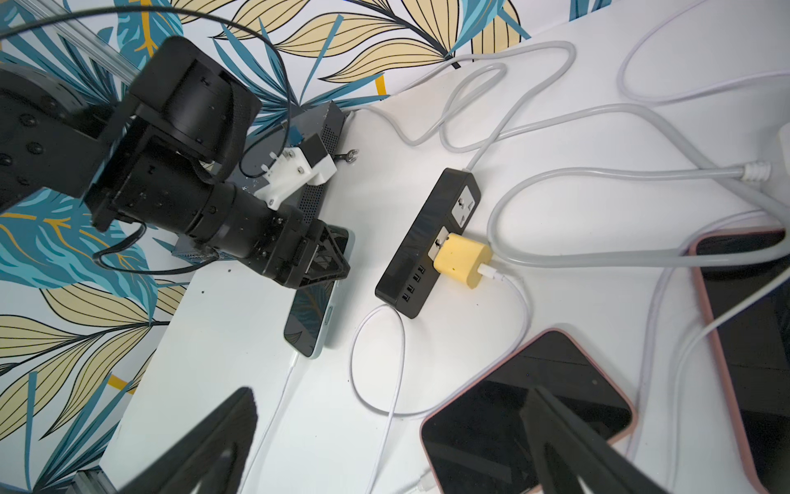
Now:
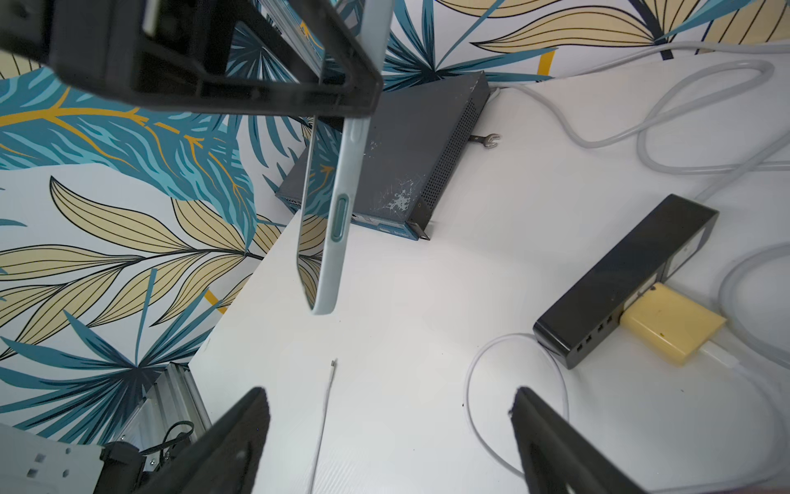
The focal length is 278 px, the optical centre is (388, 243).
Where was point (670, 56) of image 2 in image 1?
[459, 66]
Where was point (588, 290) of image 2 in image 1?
[404, 254]
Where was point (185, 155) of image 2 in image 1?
[49, 240]
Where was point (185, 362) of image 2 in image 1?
[96, 465]
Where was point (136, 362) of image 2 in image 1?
[29, 487]
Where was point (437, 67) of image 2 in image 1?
[300, 102]
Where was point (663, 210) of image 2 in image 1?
[442, 181]
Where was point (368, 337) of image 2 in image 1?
[272, 356]
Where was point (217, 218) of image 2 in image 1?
[106, 296]
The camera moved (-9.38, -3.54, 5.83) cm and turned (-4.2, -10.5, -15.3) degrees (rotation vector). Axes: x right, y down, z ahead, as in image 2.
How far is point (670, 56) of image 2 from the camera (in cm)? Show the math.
Match in image 1: (459, 66)
Lens distortion: small, but non-square pixels can throw off triangulation
Depth by eye ~ 36.4 cm
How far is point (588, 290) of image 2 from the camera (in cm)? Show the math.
Match in image 1: (404, 254)
Lens distortion: small
Without the rotation = (404, 254) rotated by (4.2, 10.5, 15.3) degrees = (455, 245)
Shift in x = 455 - 588 = -133 px
Pixels from centre = 455 - 388 = 67 px
Depth = (focal length * move right - pixels from centre * move ahead) / shift = (278 * (-9.38) - 67 * 5.83) / (-133) = (-2607.64 - 390.61) / (-133) = -2998.25 / (-133) = 22.5 cm
